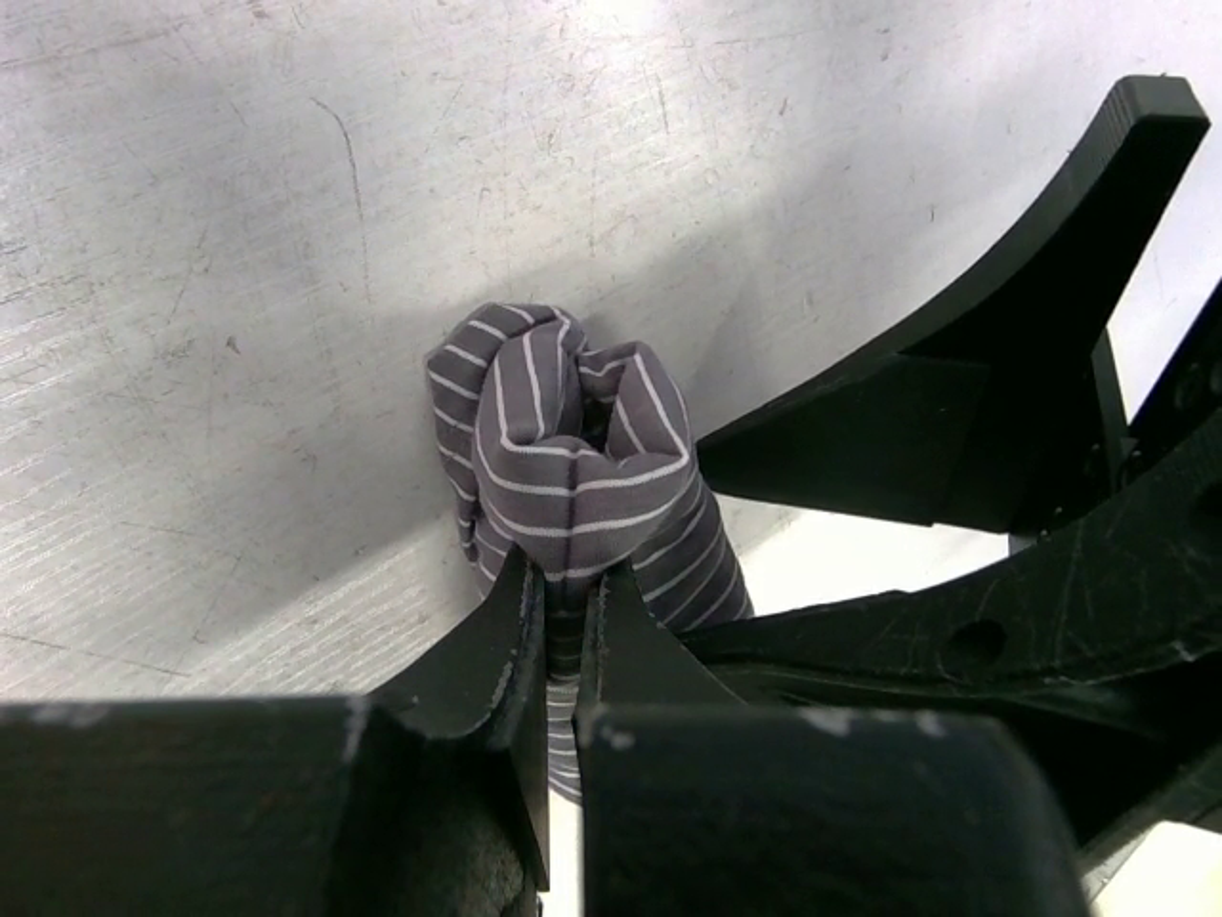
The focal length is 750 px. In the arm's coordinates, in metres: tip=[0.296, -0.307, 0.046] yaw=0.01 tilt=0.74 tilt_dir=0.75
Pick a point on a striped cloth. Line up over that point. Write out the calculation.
Striped cloth: pixel (566, 449)
Spot straight below the gripper: (507, 493)
Offset right in the picture ≈ -0.009 m, ignoring height (the point only appears right of the landing spot because of the viewpoint)
Offset up in the picture ≈ 0.027 m
Picture right, in the arm's axes = (cos(yaw), sin(yaw)) = (cos(0.01), sin(0.01)) = (1.000, 0.010)
Picture up, in the arm's axes = (-sin(yaw), cos(yaw)) = (-0.010, 1.000)
Move = offset right × picture right + offset up × picture up = -0.009 × (1.000, 0.010) + 0.027 × (-0.010, 1.000) = (-0.009, 0.027) m
New position = tip + move = (0.296, -0.307) + (-0.009, 0.027) = (0.287, -0.280) m
Distance to move = √((-0.009)² + 0.027²) = 0.028 m
Lined up to begin with (within 0.02 m)? 0.028 ≥ 0.02, so no
